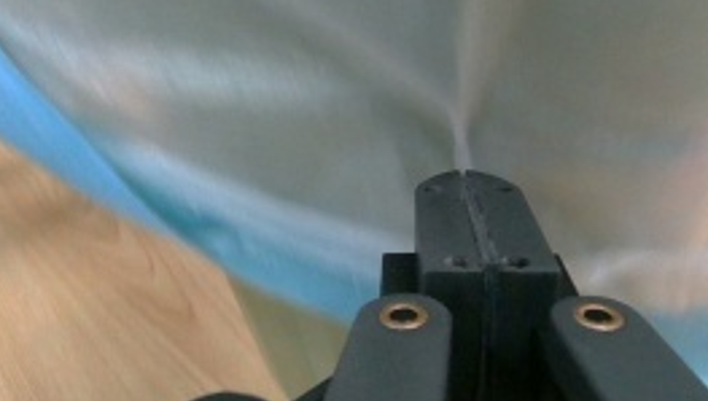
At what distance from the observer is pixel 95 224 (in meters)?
0.322

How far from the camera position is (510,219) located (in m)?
0.092

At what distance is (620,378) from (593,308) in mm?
14

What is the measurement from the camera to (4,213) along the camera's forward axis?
1.118ft

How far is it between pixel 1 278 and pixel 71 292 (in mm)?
42

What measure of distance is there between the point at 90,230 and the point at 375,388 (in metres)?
0.294

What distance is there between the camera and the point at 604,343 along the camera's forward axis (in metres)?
0.063

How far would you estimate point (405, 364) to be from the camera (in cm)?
6.2

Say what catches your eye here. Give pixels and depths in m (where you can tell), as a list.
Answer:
- bench [47,310]: 0.272 m
- plastic bag [450,14]

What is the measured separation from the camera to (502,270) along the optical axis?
7.7 cm

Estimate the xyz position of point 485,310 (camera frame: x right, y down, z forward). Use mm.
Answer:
(18, 15, 78)

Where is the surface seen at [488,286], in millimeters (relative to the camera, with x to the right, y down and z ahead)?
(18, 12, 78)

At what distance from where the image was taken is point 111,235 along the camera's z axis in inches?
12.31

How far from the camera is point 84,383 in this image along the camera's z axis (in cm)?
23.6
